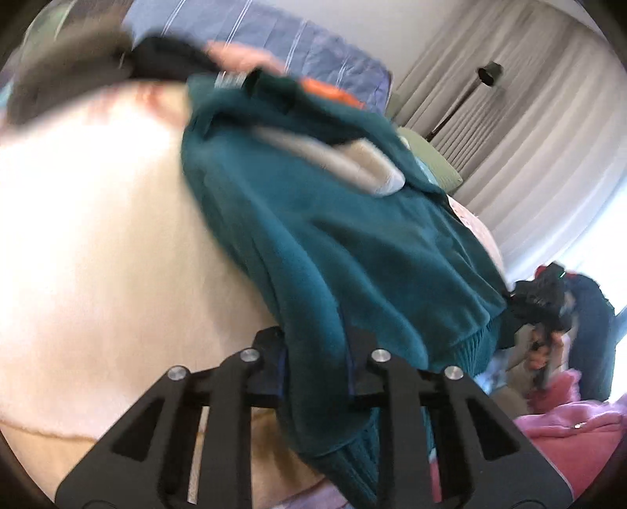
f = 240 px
How far is pixel 332,74 from where the picture was taken?
a. 61.7 in b. 39.1 in c. 24.8 in d. 97.3 in
b.

What's the camera's distance to pixel 343,67?
a. 39.8 in b. 24.5 in
a.

What depth would a depth sensor at the camera report for pixel 402,366?
a. 2.7 in b. 5.4 in c. 10.8 in
a.

does pixel 450,119 sit further than 26 in away from the lens
a. Yes b. No
a.

Next, the distance between pixel 430,65 and pixel 343,67.
a. 31.5 in b. 20.0 in
a.

Please tell me the depth of pixel 400,54 as seen from the camera.
a. 47.2 in b. 90.3 in c. 172.7 in
a.

